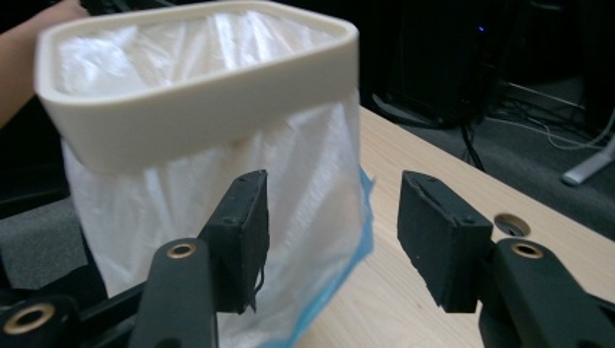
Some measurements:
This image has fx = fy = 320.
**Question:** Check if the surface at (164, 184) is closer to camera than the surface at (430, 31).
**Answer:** yep

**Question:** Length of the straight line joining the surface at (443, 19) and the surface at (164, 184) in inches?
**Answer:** 69.2in

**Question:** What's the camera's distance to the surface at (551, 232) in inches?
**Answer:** 18.1in

